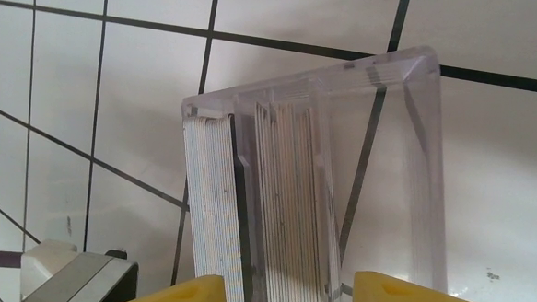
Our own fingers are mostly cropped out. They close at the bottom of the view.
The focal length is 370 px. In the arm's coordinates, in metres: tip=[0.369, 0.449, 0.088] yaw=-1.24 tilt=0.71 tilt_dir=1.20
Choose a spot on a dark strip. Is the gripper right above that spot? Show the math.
Dark strip: pixel (398, 17)
Spot straight below the gripper: (381, 233)
Gap right in the picture ≈ 0.009 m
Gap up in the picture ≈ 0.088 m
Picture right, in the arm's axes = (cos(yaw), sin(yaw)) = (cos(-1.24), sin(-1.24)) = (0.325, -0.946)
Picture up, in the arm's axes = (-sin(yaw), cos(yaw)) = (0.946, 0.325)
Move = gap right * picture right + gap up * picture up = 0.009 * (0.325, -0.946) + 0.088 * (0.946, 0.325) = (0.086, 0.020) m
Goal = tip + move = (0.369, 0.449) + (0.086, 0.020) = (0.455, 0.469) m
Distance to move = sqrt(0.086^2 + 0.020^2) = 0.088 m
Lined up (within 0.02 m)? 0.088 >= 0.02, so no
